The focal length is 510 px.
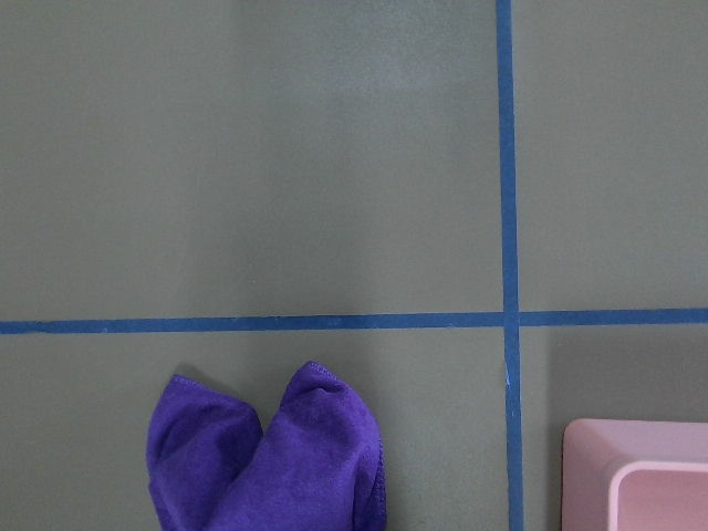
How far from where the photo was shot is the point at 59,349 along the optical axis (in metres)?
0.381

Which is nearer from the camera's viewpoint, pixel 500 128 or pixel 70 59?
pixel 500 128

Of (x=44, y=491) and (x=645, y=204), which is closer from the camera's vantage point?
(x=645, y=204)

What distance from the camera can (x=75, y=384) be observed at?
14.97 inches

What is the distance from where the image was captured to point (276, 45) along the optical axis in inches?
14.37

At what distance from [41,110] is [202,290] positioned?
0.603ft

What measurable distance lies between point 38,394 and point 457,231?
0.332 metres

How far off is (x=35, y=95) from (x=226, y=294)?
20.9cm

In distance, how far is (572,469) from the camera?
0.319 metres

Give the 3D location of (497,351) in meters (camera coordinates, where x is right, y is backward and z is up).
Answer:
(0.097, -0.351, -0.060)

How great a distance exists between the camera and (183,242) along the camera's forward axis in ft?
1.219

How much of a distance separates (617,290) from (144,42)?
0.378 m

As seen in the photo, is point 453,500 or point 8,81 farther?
point 8,81

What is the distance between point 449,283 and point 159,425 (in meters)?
0.225

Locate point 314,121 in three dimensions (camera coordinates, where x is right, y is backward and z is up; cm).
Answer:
(-2.9, -36.2, 10.1)

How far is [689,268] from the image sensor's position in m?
0.339

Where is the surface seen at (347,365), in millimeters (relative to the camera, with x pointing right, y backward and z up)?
(-5, -362, -72)

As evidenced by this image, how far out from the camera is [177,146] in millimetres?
372

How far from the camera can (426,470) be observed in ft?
1.169

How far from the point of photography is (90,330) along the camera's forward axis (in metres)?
0.379

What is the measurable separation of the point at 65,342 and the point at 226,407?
0.134 meters
